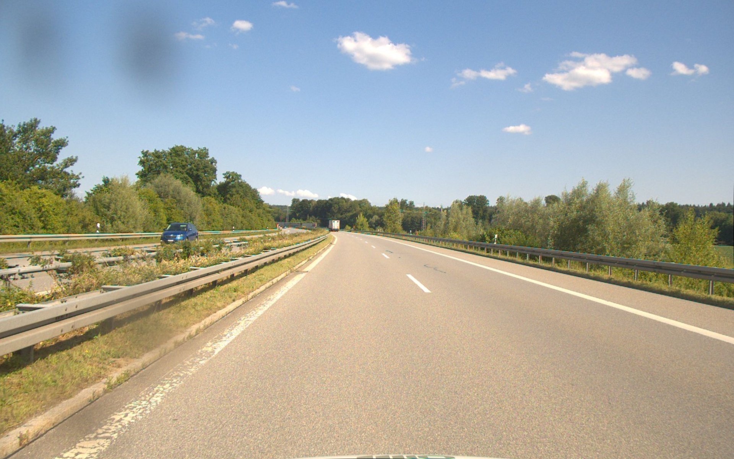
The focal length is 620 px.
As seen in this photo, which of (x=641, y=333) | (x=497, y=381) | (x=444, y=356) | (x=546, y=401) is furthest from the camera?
(x=641, y=333)

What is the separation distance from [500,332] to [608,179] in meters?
34.8

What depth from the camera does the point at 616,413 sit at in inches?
206

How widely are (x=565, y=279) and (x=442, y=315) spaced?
30.3 ft

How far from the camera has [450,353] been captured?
7777mm

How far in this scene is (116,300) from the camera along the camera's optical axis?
7.41m

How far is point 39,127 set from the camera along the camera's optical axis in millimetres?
60545

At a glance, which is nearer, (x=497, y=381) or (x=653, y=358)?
(x=497, y=381)

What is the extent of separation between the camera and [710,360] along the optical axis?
7.39 metres

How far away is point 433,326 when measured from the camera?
9799 millimetres

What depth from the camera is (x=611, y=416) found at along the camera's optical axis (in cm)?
520

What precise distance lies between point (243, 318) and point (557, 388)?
6005mm

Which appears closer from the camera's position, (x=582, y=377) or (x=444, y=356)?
(x=582, y=377)

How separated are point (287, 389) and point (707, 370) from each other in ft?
15.4

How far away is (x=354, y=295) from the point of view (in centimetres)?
1440

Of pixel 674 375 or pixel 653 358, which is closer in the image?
pixel 674 375

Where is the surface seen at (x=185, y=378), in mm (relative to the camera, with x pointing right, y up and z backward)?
(-1916, -1480, -6294)

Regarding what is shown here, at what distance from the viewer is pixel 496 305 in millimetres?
12558

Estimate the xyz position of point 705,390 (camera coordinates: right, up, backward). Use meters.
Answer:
(3.24, -1.53, -6.01)

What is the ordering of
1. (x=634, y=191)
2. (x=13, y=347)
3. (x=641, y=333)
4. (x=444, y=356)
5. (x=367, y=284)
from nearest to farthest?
1. (x=13, y=347)
2. (x=444, y=356)
3. (x=641, y=333)
4. (x=367, y=284)
5. (x=634, y=191)

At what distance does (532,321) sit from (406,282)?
7879mm

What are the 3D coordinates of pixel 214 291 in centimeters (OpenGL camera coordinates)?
(-335, -132, -1308)

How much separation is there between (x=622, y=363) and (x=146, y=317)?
6595 mm
